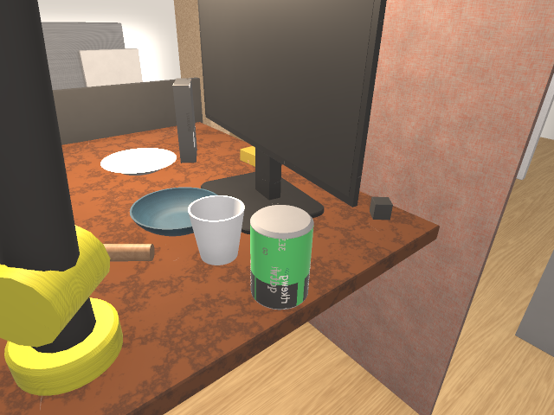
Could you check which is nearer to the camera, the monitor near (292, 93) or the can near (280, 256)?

the can

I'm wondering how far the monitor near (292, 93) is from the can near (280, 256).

9.8 inches

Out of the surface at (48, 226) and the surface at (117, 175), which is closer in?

the surface at (48, 226)

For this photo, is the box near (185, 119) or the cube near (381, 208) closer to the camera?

the cube

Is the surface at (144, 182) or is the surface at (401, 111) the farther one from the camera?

the surface at (401, 111)

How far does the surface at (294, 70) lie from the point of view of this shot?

20.0 inches

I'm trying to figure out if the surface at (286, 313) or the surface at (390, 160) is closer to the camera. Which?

the surface at (286, 313)

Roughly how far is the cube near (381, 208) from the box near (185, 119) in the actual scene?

18.6 inches

